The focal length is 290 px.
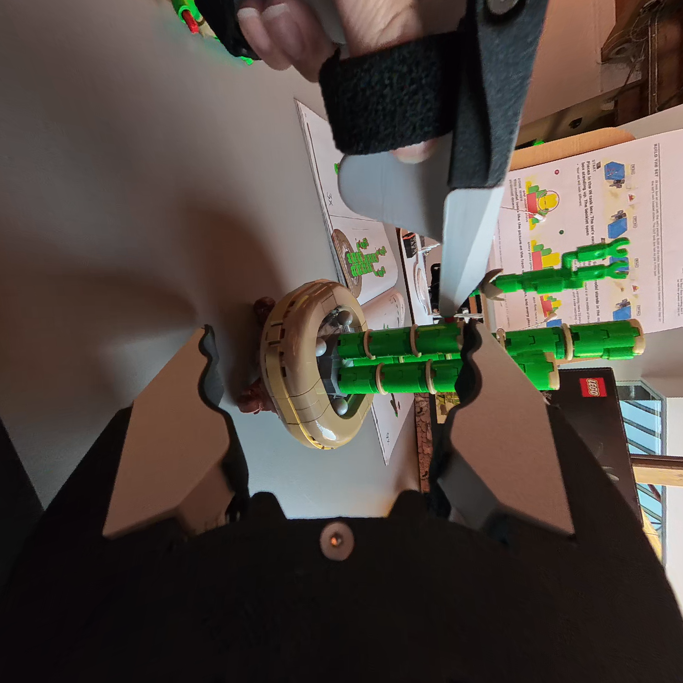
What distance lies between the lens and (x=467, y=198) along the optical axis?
0.09 metres

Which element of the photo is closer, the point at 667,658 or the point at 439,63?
the point at 667,658

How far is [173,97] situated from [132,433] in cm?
17.3

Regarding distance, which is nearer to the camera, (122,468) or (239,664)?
(239,664)

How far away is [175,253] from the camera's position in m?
0.14

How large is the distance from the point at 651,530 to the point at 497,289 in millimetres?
5717

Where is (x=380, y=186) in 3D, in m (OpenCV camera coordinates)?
(0.014, -0.056, 0.104)

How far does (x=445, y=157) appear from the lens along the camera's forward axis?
9.0 cm

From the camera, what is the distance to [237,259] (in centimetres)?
17.7

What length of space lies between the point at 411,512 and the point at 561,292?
1.752 ft

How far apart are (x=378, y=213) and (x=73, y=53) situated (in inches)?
5.39

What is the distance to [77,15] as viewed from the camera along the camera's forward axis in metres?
0.12

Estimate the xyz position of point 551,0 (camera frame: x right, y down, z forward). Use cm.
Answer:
(336.4, -544.5, 458.1)

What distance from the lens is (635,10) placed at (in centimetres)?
389.2

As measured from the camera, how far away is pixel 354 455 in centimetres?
28.3

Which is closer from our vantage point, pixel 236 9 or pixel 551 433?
pixel 551 433

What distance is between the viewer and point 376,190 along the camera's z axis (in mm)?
106
